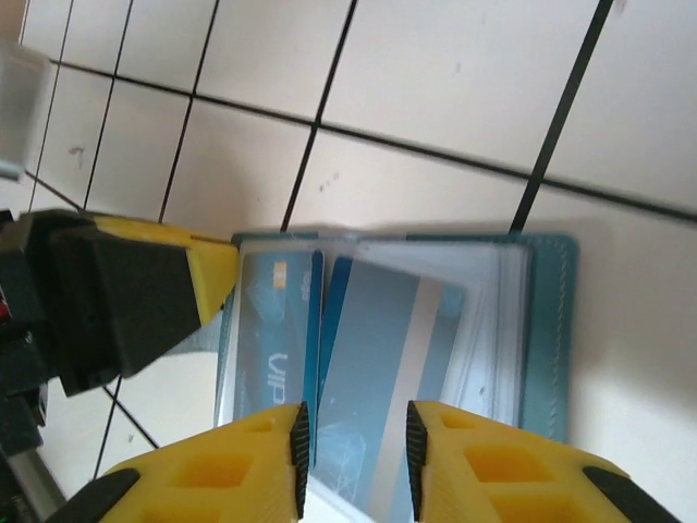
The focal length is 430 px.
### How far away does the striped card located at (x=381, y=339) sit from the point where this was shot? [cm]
15.4

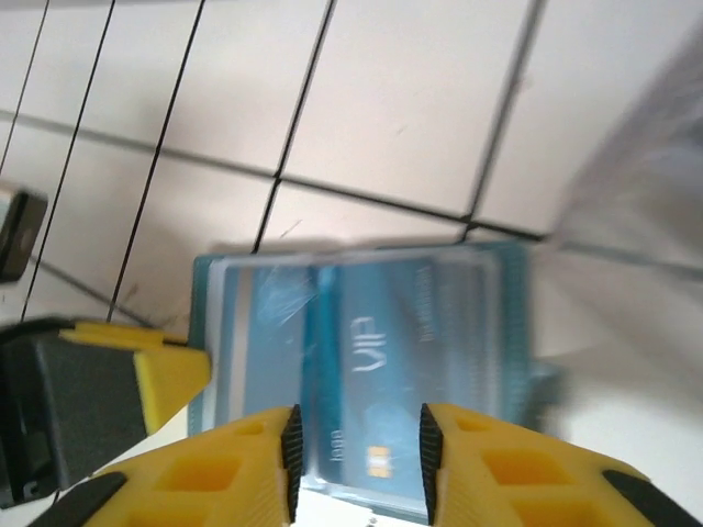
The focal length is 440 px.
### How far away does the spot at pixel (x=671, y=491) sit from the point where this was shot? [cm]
12.8

